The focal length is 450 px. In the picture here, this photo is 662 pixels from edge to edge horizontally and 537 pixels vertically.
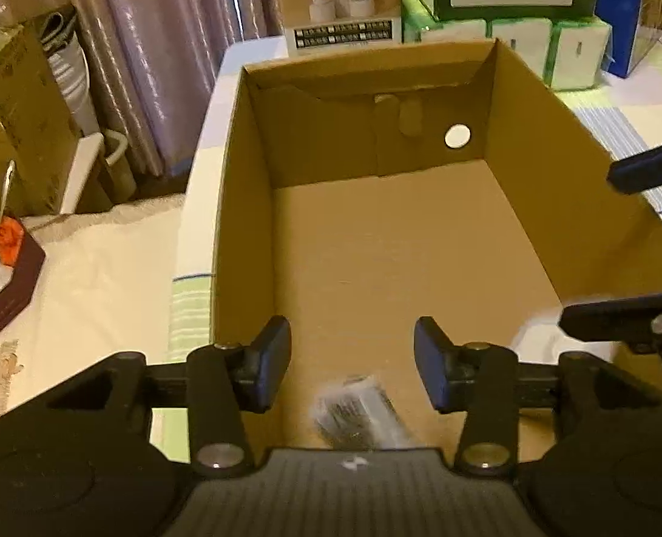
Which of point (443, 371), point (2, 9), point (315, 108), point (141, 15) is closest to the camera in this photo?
point (443, 371)

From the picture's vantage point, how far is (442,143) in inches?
15.37

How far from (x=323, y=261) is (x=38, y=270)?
2.310 feet

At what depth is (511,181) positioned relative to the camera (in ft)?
1.181

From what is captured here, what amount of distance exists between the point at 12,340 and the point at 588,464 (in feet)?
2.907

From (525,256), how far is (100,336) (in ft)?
2.091

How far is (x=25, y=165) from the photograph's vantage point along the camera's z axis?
2.691 feet

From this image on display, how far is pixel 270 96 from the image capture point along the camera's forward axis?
0.339 metres

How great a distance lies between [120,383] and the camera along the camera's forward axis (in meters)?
0.084

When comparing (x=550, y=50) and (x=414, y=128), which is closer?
(x=414, y=128)

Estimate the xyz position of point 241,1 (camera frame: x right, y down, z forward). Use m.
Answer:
(-0.299, -0.845, 1.256)

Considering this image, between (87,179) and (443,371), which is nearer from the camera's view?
(443,371)

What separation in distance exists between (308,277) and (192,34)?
135.5cm

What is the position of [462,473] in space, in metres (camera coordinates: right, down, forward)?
(0.019, 0.031, 0.061)

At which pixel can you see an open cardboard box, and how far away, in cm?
(543,171), 29.7 cm

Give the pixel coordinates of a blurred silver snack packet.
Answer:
(358,414)

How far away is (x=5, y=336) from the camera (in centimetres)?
68.4

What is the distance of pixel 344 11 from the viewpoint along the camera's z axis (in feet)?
1.413

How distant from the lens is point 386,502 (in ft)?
0.181
